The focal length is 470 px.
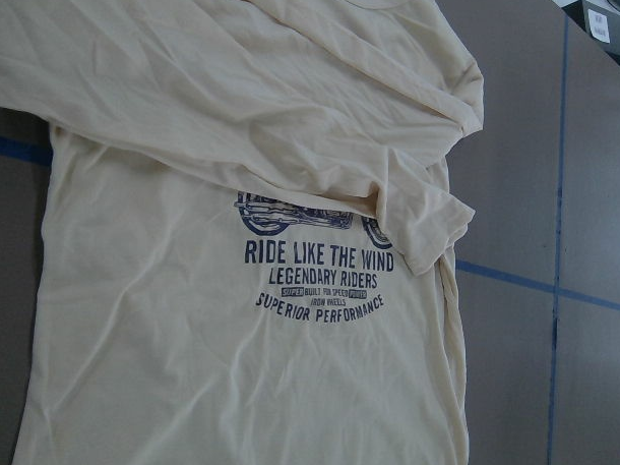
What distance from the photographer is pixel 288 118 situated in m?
0.366

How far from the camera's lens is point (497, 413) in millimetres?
517

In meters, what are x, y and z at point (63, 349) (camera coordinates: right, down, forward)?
(-0.138, 0.066, 0.264)

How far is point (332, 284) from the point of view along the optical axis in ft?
1.273

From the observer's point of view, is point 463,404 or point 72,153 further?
point 463,404

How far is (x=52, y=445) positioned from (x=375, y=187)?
0.933ft

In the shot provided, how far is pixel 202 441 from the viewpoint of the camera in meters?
0.309

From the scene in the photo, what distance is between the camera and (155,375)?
0.294 metres

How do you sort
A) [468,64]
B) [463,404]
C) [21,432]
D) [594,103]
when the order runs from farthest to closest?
1. [594,103]
2. [468,64]
3. [463,404]
4. [21,432]

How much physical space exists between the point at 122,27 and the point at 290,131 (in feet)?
0.440

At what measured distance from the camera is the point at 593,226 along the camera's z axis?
2.266ft

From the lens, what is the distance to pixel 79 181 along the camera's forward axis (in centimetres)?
27.3

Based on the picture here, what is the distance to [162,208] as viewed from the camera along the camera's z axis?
303mm

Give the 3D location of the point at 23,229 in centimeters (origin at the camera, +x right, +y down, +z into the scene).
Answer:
(-15.7, -0.2, 25.9)

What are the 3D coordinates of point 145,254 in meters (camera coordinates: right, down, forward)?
(-0.102, 0.014, 0.294)

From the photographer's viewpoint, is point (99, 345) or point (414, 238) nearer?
point (99, 345)

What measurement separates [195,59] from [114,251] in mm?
140

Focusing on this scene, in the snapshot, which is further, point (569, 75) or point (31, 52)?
point (569, 75)

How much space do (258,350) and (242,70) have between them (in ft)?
0.663

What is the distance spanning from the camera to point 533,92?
60.8 cm

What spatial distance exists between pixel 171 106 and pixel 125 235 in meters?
0.091

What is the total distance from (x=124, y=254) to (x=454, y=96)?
35.5 centimetres

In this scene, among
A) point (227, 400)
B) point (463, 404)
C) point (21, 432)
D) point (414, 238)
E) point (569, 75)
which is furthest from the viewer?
point (569, 75)
